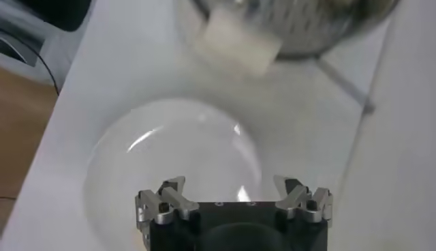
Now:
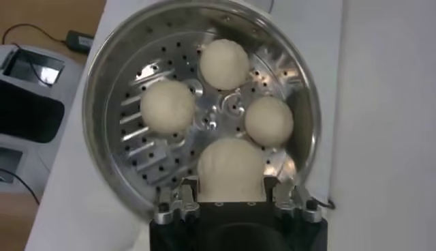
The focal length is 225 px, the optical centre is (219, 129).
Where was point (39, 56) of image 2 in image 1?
out of view
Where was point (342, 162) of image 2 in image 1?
[389, 72]
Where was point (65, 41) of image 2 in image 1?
out of view
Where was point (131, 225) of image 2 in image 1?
[170, 81]
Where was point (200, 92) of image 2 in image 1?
out of view
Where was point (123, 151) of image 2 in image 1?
out of view
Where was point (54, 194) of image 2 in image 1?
[97, 31]
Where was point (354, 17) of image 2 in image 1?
out of view
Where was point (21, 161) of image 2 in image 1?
[44, 46]
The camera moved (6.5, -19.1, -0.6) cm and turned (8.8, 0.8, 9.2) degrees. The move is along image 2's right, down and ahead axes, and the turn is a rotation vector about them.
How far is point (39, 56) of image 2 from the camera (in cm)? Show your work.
In image 1: out of view, so can't triangulate
Depth ≈ 90.6 cm
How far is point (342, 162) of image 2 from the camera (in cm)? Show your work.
In image 1: (389, 72)
Lens distortion: small
With the camera's turn undone = (389, 72) rotated by (-8.8, -0.8, -9.2) degrees = (370, 83)
Disparity in y = 83 - 162 = -79 px
Pixels from centre = 83 - 129 = -46 px
Depth = (focal length * move down - pixels from centre * move ahead) / disparity = (225 * (-19.1) - (-46) * (-0.6)) / (-79) = (-4297.5 - 27.6) / (-79) = -4325.1 / (-79) = 54.7 cm
